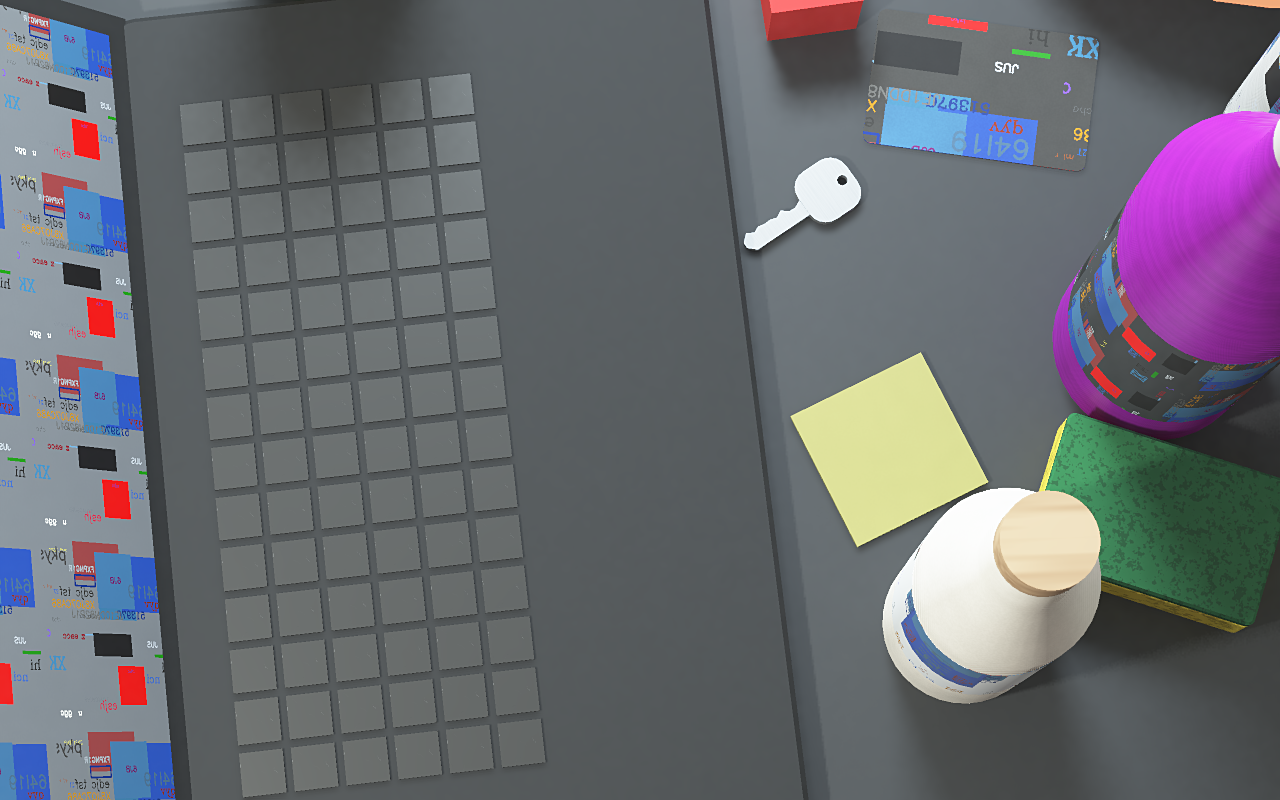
Prompt: The sponge seen at (1171, 520) to the key seen at (812, 201), how far?
(A) 0.579 m (B) 0.182 m (C) 0.394 m (D) 0.268 m
Response: B

Prompt: What's the length of the vector from the bottle seen at (994, 593) to the laptop seen at (380, 410)?
(A) 0.142 m (B) 0.284 m
Response: B

Prompt: Given 0.5 m, is the spot at (198, 157) nearer the camera than that?
(A) No (B) Yes
Response: A

Prompt: Work out how far the sponge seen at (1171, 520) is from the camera's viewpoint.
(A) 1.734 m (B) 0.691 m (C) 1.095 m
Response: C

Prompt: The laptop seen at (380, 410) — depth?
(A) 2.389 m (B) 0.522 m (C) 0.244 m (D) 1.117 m
Response: D

Prompt: When you look at this picture and think about how far things are from the camera, which would you say is nearer, the bottle seen at (994, 593) or the key seen at (812, 201)?
(A) the bottle (B) the key
Response: A

Prompt: Could you tell me how far apart the spot at (437, 779) and the spot at (965, 22) really are?
(A) 0.354 m (B) 0.215 m
Response: A

